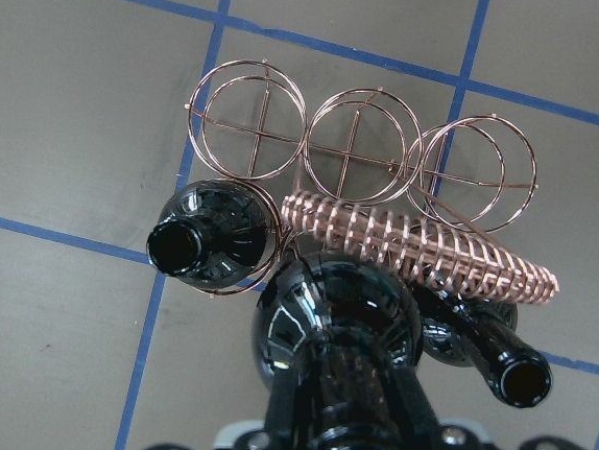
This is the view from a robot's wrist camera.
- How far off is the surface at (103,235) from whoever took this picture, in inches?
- approximately 18.7 inches
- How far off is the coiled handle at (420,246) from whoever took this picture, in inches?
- approximately 5.8 inches
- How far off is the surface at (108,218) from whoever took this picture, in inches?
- approximately 18.6 inches
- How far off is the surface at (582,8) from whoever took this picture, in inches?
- approximately 17.6 inches
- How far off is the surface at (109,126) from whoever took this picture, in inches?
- approximately 18.2 inches
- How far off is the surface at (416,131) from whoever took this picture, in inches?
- approximately 18.0 inches
